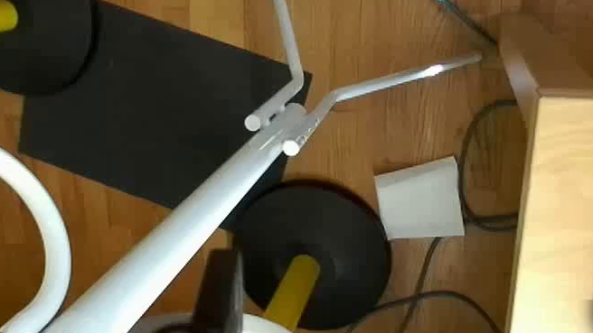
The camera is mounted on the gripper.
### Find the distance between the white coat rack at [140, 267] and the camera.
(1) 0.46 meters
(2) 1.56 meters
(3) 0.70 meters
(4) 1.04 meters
(1)

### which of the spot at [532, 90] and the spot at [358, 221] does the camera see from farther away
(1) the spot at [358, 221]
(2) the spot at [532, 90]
(1)

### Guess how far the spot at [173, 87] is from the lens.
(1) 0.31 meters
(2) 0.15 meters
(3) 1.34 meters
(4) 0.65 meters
(3)

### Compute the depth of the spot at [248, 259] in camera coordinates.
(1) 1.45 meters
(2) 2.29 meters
(1)

